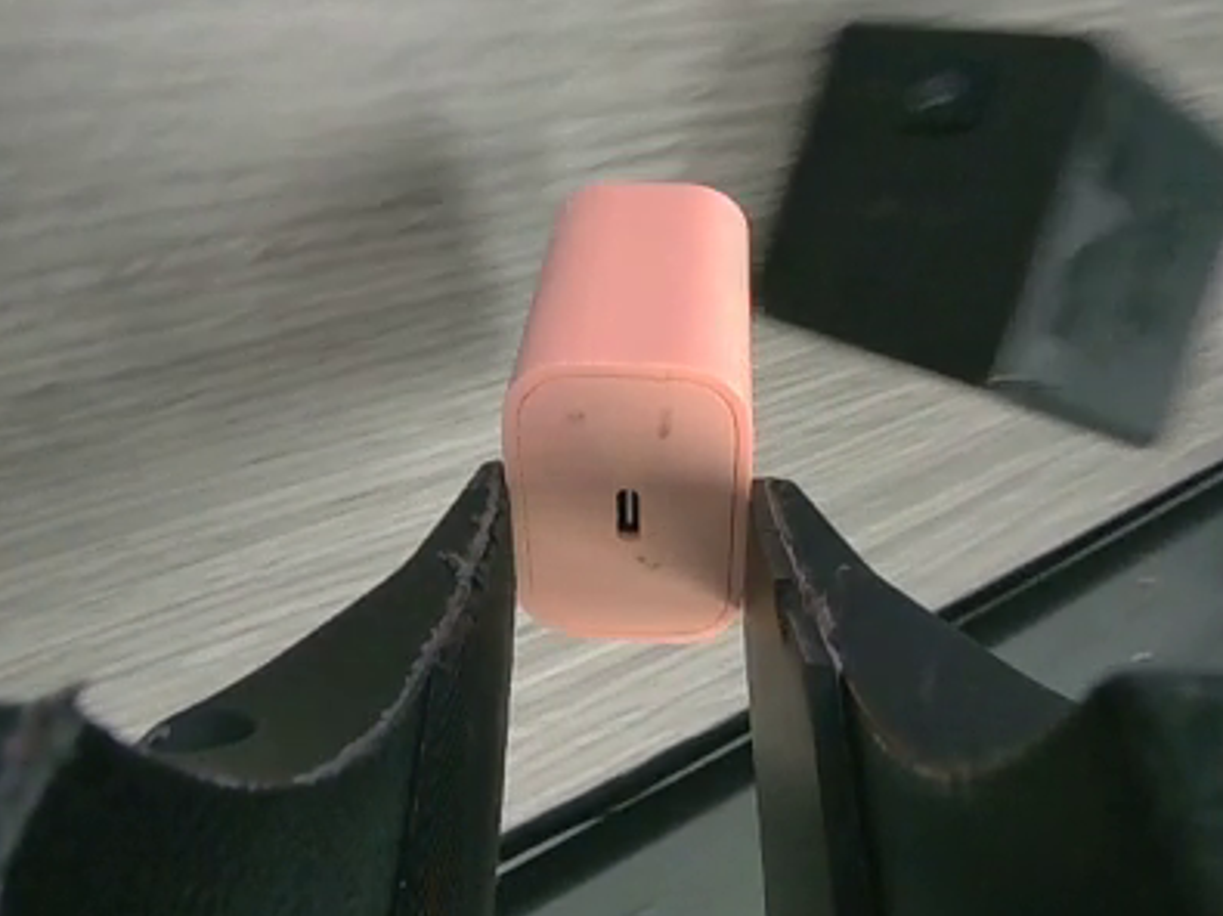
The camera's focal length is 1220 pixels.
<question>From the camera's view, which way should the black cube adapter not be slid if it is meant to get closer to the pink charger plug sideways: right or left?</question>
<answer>right</answer>
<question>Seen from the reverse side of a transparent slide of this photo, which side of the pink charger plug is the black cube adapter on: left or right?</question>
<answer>left</answer>
